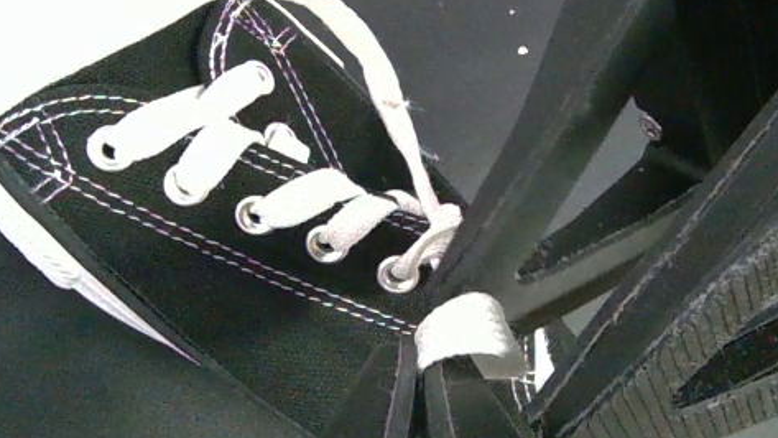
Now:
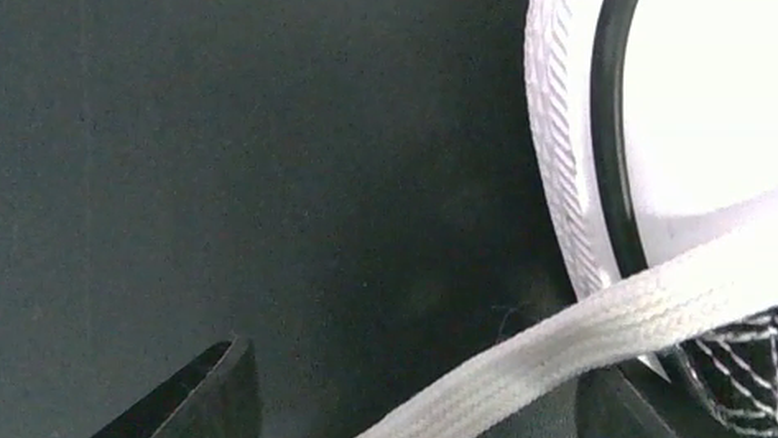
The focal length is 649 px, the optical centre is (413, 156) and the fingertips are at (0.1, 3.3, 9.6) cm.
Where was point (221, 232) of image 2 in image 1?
out of view
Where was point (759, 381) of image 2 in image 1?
[40, 156]
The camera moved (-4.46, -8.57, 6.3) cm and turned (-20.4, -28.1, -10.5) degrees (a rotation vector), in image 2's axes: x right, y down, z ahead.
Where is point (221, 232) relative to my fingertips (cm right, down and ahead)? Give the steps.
In image 1: out of view, so can't triangulate
Depth by eye ≈ 11.6 cm
Right of the camera = (x − centre x) × depth ÷ focal length = (221 − 413) × 11.6 ÷ 649 = -3.4 cm
Down from the camera = (y − centre y) × depth ÷ focal length = (232 − 156) × 11.6 ÷ 649 = 1.4 cm
From the fingertips = (right, down, depth) − fingertips = (-3.4, 1.4, 11.6) − (0.1, 3.3, 9.6) = (-3.5, -1.9, 2.0) cm
Is that point where the fingertips would close? no
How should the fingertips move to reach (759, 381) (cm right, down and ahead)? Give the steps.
In image 1: (40, 156)
Lens distortion: small
Corrected for the turn = (40, 156) rotated by (20.4, 28.1, 10.5) degrees = (408, -109)
Disparity in y = -109 − 381 = -490 px
Pixels from centre = -109 − 156 = -265 px
Depth = (focal length × move down − pixels from centre × move ahead) ÷ disparity = (649 × (-8.57) − (-265) × 6.3) ÷ (-490) = (-5561.93 − (-1669.5)) ÷ (-490) = -3892.43 ÷ (-490) = 7.9 cm
Right of the camera = (x − centre x) × depth ÷ focal length = (759 − 413) × 7.9 ÷ 649 = 4.2 cm
Down from the camera = (y − centre y) × depth ÷ focal length = (381 − 156) × 7.9 ÷ 649 = 2.7 cm
From the fingertips = (right, down, depth) − fingertips = (4.2, 2.7, 7.9) − (0.1, 3.3, 9.6) = (4.1, -0.6, -1.7) cm
Is that point where the fingertips would close? maybe
